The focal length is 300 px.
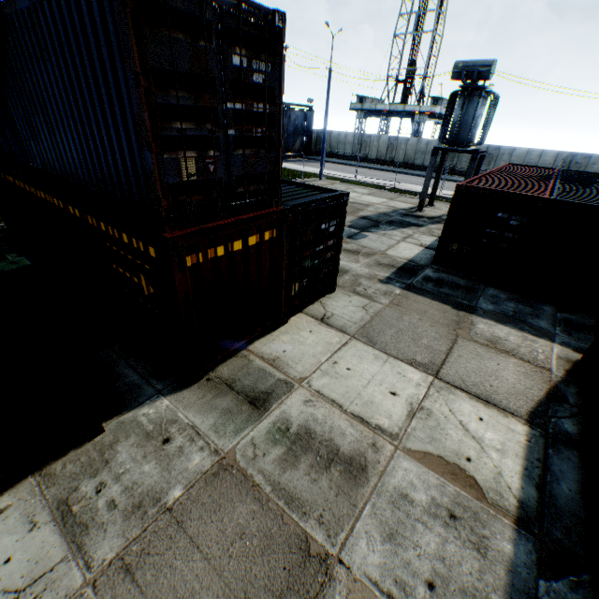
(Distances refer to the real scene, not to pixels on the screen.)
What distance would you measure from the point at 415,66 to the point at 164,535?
190 feet

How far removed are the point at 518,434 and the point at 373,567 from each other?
11.7 feet

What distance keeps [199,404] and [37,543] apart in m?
2.52

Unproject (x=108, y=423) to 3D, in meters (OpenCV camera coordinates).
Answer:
(-3.24, 2.10, 5.06)

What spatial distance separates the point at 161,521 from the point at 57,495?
1.53m

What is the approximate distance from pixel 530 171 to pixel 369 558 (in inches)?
763

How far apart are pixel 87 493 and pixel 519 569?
5701mm

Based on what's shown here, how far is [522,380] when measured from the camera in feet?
21.4

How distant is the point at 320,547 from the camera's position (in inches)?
148

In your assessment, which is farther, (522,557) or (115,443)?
(115,443)

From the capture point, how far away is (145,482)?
14.1 feet

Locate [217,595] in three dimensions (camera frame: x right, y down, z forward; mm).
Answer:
(-913, 3301, 3338)

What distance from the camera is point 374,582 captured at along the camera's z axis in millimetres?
3512

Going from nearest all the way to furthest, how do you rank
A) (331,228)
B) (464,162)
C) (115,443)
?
(115,443) → (331,228) → (464,162)

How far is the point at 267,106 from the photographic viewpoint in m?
5.17

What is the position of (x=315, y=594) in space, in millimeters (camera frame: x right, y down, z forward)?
(185, 3343, 3391)

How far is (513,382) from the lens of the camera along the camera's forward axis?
6469 mm

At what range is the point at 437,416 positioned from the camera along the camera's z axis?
557 centimetres

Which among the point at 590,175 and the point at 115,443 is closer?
the point at 115,443

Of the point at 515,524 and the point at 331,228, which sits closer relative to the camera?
the point at 515,524

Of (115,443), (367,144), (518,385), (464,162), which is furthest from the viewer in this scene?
(367,144)

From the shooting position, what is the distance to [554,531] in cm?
408

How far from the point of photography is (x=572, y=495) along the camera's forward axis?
4.50 meters
